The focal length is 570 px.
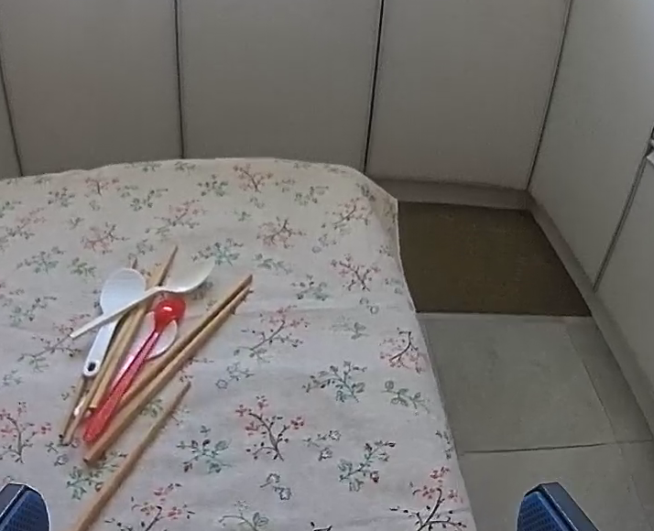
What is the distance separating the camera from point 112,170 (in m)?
0.718

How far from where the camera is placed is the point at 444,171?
50.05 inches

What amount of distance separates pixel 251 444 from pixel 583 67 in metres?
1.008

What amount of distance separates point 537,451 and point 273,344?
1.746 feet

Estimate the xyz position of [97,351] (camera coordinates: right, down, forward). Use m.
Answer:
(-0.200, 0.072, 0.459)

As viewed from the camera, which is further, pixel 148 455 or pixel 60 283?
pixel 60 283

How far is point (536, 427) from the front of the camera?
84.3 centimetres

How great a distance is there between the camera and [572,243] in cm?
111.2

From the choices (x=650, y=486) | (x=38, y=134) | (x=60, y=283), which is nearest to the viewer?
(x=60, y=283)

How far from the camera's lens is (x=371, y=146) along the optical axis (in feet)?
4.016

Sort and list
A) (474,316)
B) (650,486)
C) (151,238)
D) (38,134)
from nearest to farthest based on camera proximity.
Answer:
1. (151,238)
2. (650,486)
3. (474,316)
4. (38,134)

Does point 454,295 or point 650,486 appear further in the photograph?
point 454,295

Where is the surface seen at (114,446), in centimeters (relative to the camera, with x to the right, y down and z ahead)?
(-16.1, 13.6, 39.1)

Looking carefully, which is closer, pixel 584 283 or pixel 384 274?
pixel 384 274

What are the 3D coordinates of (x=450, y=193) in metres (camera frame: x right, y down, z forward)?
(0.295, -0.175, 1.322)

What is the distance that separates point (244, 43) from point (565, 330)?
85.1cm

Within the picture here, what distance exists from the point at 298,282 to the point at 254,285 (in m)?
0.045

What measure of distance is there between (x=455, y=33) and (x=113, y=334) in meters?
0.929

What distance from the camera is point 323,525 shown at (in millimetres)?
358

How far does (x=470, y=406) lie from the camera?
86.7 cm

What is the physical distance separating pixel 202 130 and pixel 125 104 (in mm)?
177

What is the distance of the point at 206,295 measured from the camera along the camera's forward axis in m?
0.544

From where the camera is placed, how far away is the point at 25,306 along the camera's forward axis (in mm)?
509
